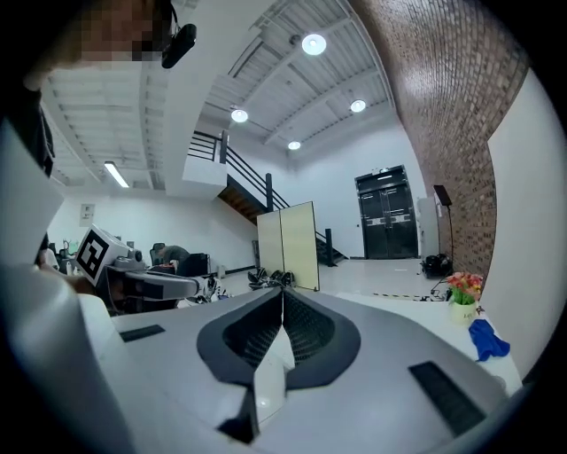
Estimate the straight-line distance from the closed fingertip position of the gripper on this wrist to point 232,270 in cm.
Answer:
471.6

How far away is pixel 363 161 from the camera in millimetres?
4564

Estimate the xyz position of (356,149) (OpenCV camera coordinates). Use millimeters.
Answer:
(3013, -3064, 4698)

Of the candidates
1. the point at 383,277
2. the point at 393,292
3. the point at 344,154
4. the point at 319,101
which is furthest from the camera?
the point at 344,154

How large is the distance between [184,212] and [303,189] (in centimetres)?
515.2

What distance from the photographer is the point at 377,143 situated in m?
4.098

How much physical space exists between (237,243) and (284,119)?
5403 millimetres

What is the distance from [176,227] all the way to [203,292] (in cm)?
226.3

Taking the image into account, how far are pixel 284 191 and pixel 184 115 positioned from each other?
5126mm

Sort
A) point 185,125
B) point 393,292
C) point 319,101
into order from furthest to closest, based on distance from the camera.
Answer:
point 319,101
point 393,292
point 185,125

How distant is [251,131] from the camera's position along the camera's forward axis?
17.172 feet

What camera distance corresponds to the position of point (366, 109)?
13.416ft

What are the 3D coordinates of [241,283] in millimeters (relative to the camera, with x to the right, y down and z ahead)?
(-1105, 1564, 3223)

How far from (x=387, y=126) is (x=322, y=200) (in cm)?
420.8

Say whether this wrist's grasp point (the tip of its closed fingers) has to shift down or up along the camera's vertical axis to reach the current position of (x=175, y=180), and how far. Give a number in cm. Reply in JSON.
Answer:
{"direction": "up", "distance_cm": 100.3}

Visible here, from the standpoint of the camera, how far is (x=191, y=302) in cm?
172.1

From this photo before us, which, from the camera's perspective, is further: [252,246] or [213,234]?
[252,246]

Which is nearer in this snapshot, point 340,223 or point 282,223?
point 282,223

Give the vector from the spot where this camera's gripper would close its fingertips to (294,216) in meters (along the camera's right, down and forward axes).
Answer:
(0.242, -0.198, 2.770)

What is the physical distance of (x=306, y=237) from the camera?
2678 millimetres

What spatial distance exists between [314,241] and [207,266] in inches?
118.54

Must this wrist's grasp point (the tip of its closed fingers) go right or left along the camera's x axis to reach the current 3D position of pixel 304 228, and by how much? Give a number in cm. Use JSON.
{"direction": "right", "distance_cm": 43.0}

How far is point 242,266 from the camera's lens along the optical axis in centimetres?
449.3

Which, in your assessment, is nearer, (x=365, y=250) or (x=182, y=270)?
(x=182, y=270)

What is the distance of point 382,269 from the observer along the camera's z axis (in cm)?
321.1

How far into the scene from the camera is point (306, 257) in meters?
2.639

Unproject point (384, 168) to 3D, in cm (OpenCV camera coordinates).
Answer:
(374.5, -201.9, 403.3)
